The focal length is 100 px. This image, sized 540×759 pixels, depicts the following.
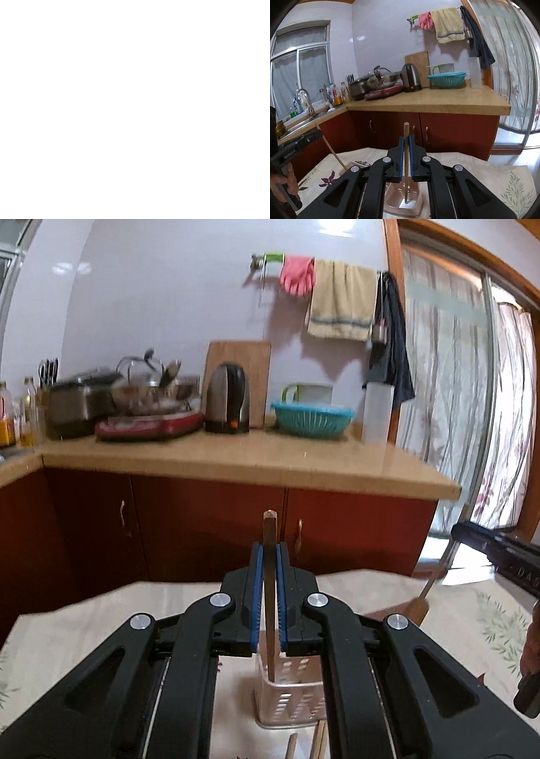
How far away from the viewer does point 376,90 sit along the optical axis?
829 mm

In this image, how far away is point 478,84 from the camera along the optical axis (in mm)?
533

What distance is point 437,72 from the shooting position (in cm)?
73.6

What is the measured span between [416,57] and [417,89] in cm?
37.6

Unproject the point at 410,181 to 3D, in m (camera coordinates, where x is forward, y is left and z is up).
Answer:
(0.161, -0.008, -0.125)

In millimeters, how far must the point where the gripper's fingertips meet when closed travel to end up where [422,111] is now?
329

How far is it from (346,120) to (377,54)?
2.939 ft

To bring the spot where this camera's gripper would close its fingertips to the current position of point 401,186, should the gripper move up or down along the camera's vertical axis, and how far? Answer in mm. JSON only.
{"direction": "down", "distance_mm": 122}

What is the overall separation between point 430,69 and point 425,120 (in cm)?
58.3

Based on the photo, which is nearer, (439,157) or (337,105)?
(439,157)

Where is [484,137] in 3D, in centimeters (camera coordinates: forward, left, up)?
(34.5, -34.0, -10.5)

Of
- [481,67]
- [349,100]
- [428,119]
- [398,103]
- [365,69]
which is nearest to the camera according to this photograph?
[428,119]

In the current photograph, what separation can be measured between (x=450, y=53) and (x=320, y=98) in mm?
1721

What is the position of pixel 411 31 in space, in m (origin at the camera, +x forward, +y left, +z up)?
(0.817, -0.052, 0.851)

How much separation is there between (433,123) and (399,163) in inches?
15.85

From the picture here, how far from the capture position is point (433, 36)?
0.737 metres

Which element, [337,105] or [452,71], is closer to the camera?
[452,71]

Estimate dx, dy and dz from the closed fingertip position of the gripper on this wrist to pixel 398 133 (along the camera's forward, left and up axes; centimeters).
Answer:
(48.4, 4.6, -8.4)

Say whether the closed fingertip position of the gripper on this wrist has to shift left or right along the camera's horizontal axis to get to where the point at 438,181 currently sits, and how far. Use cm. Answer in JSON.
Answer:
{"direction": "right", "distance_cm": 1.9}

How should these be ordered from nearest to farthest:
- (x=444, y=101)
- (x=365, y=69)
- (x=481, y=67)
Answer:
(x=444, y=101) < (x=481, y=67) < (x=365, y=69)

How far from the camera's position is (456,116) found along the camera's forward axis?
0.384m

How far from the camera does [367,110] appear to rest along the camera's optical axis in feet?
2.227

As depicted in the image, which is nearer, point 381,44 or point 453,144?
point 453,144

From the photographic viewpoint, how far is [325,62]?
1127 mm

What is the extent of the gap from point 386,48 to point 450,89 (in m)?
0.924

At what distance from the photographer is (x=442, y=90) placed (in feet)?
2.114

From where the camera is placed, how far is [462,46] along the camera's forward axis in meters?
0.655
